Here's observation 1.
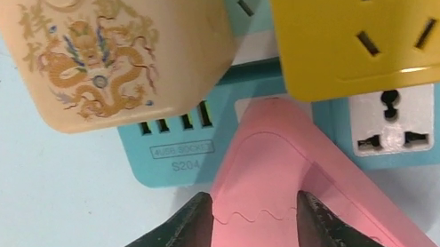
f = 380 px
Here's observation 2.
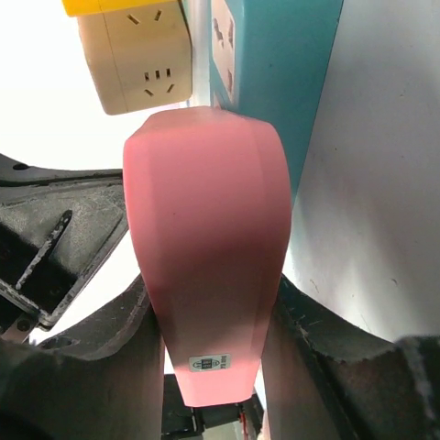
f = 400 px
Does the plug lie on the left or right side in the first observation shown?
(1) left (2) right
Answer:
2
